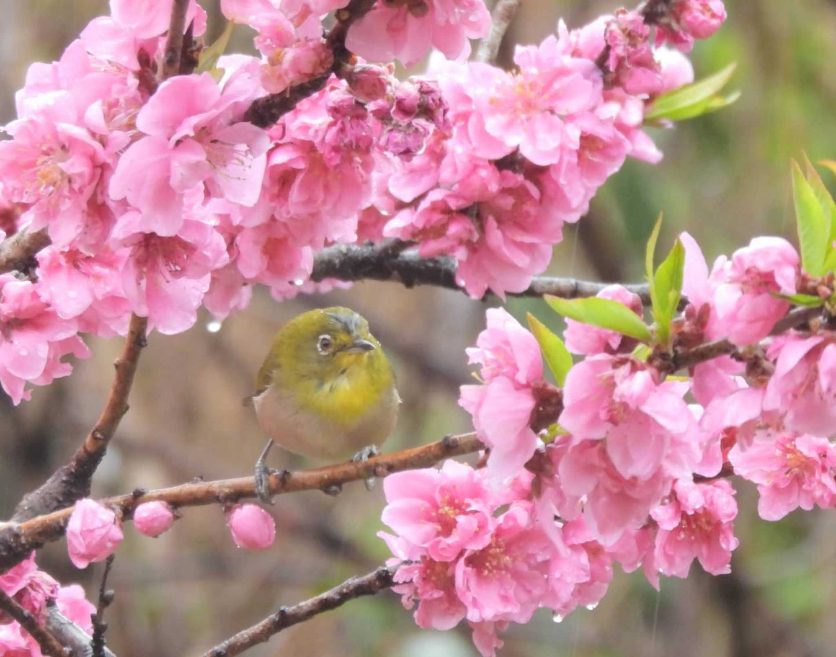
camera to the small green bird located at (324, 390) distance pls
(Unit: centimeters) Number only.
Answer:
59.0
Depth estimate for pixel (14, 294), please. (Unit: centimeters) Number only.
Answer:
39.4
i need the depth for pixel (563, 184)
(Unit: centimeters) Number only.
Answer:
39.6
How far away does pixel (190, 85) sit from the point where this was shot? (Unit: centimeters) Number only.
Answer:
34.8
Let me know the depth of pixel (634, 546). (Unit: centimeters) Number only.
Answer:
40.2
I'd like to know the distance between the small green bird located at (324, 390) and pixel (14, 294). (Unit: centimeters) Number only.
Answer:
20.7
